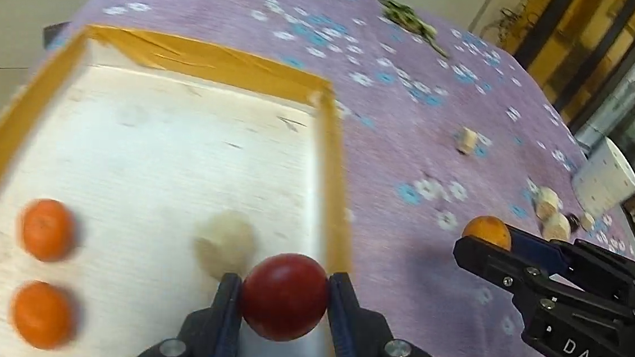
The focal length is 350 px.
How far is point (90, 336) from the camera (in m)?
0.154
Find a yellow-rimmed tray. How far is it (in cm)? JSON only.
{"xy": [149, 132], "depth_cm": 24.8}
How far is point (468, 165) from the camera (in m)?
0.344
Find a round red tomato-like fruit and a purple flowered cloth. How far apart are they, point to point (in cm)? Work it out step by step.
Round red tomato-like fruit: pixel (283, 298), depth ≈ 10.4 cm
Purple flowered cloth: pixel (405, 99), depth ≈ 37.8 cm
Gap across the image ≈ 20.4 cm
Depth gap = 37.8 - 10.4 = 27.4 cm
Distance = √(gap across the image² + depth gap²) = √(20.4² + 27.4²) = 34.2 cm
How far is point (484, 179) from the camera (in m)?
0.338
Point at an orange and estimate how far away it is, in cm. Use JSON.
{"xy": [40, 306], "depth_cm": 12.8}
